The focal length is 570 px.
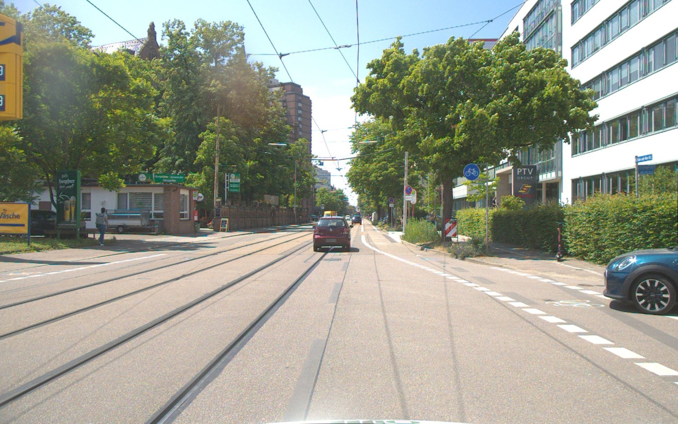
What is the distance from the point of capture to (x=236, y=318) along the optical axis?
8651mm

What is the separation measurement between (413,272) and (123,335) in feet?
31.0

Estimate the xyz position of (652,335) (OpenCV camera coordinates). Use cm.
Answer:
(398, 157, 737)

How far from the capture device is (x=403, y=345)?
6.77 meters

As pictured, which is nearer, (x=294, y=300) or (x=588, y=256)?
(x=294, y=300)

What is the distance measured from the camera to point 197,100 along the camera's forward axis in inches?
2395

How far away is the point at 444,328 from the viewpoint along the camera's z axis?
7.81 metres

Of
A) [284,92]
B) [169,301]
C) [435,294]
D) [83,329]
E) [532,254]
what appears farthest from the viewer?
[284,92]

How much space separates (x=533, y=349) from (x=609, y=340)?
1.26m

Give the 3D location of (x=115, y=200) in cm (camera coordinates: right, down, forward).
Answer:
(-1646, -56, 4094)

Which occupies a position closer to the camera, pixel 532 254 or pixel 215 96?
pixel 532 254

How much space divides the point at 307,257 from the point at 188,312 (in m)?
13.0

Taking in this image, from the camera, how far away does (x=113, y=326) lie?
805 cm

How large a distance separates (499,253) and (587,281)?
9543 millimetres

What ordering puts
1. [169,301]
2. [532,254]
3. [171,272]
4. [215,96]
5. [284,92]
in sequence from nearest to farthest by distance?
[169,301]
[171,272]
[532,254]
[215,96]
[284,92]

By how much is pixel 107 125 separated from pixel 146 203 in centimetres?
1151

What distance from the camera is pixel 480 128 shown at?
2027 centimetres

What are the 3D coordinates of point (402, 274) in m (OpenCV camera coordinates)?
(1.54, 1.67, 15.14)

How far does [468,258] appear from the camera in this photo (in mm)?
20570

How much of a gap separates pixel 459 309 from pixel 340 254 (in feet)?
47.1

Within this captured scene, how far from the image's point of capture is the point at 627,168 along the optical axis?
109 feet

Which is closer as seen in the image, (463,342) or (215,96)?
(463,342)

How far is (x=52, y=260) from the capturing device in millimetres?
20634
